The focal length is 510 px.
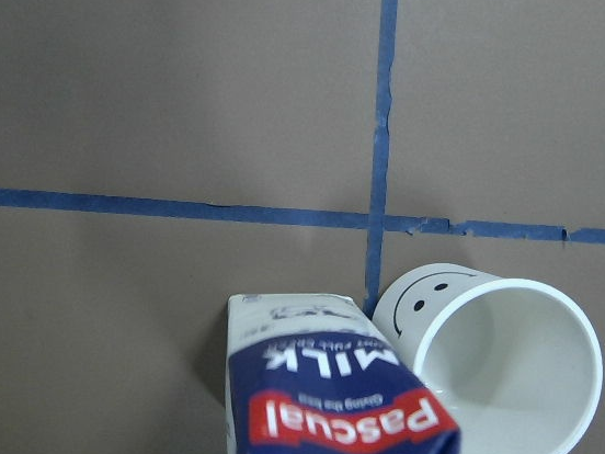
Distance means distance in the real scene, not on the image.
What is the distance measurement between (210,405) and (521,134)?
10.04 inches

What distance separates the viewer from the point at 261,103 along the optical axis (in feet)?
0.979

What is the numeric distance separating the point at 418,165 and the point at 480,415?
0.495 feet

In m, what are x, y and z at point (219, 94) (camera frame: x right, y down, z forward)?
(-0.048, -0.077, 0.295)

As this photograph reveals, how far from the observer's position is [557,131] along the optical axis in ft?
1.076

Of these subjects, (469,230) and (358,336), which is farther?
(469,230)

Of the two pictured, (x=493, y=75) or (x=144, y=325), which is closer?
(x=144, y=325)

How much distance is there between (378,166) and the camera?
31.2 centimetres

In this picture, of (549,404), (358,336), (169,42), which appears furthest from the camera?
(169,42)

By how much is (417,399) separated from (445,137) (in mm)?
195

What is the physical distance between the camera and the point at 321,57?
30.2 centimetres

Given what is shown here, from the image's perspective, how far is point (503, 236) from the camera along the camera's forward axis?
0.327 meters

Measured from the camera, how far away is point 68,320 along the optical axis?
11.45 inches

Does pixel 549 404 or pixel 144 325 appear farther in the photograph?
pixel 144 325

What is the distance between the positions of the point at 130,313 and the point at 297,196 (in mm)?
119

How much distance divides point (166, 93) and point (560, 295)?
0.760 ft

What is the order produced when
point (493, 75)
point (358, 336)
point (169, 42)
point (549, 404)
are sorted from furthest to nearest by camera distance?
1. point (493, 75)
2. point (169, 42)
3. point (549, 404)
4. point (358, 336)

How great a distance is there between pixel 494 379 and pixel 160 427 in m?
0.202

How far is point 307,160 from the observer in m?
0.305

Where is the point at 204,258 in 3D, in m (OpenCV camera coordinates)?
(-0.058, 0.018, 0.300)

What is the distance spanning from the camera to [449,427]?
153 mm

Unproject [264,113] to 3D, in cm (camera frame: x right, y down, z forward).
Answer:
(-2.2, -6.7, 29.9)

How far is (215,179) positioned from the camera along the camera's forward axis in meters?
0.298
